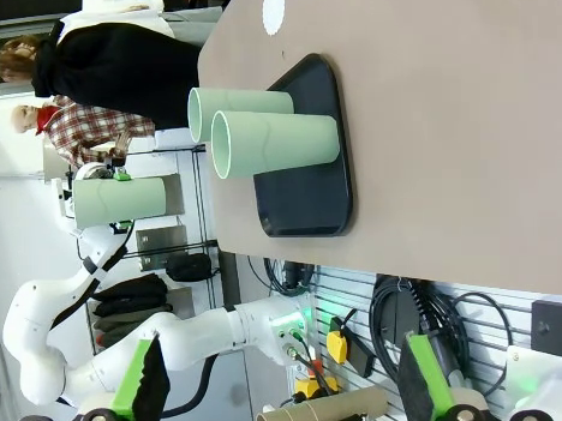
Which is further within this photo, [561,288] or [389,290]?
[389,290]

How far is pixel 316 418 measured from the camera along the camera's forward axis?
0.720m

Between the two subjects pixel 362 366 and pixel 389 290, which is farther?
pixel 362 366

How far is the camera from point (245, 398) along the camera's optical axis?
4.455 m

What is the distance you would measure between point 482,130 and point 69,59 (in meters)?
1.969

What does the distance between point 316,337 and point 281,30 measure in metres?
0.693

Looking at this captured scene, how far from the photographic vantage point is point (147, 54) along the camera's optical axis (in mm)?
1840

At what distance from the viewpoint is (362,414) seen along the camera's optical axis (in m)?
0.745

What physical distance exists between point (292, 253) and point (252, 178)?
21.0 cm

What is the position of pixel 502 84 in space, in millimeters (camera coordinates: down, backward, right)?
(-109, -328, 189)

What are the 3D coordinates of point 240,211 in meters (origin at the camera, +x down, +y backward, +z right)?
(0.003, -1.017, -0.094)

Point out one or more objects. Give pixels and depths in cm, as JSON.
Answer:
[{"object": "white coaster", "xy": [271, 10], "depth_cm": 72.9}]

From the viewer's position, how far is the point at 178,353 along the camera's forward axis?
0.947 m

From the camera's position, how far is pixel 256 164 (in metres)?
0.536

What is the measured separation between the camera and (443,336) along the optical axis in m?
0.580

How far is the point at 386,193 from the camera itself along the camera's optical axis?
1.652ft

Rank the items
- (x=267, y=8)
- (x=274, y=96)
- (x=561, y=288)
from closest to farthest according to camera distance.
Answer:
(x=561, y=288), (x=274, y=96), (x=267, y=8)

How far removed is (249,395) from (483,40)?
470.6cm
